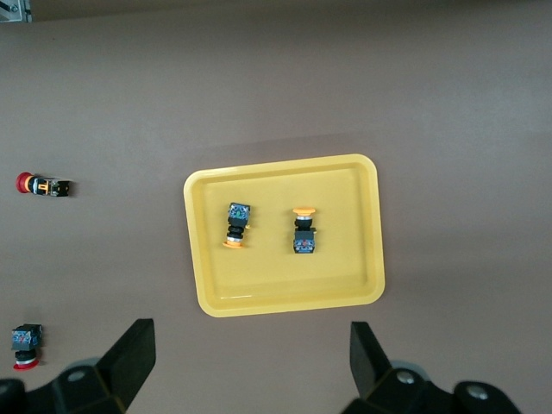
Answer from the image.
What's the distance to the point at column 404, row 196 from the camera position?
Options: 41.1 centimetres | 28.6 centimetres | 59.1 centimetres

59.1 centimetres

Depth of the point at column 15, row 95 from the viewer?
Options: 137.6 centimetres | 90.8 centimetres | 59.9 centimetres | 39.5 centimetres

59.9 centimetres

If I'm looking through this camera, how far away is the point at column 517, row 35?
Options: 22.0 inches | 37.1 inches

22.0 inches

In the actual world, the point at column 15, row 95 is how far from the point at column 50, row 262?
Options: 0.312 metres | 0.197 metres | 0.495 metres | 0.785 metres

0.312 metres

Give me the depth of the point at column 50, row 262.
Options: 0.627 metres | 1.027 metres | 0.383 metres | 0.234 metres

0.627 metres

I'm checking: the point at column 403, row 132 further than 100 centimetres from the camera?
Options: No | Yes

No

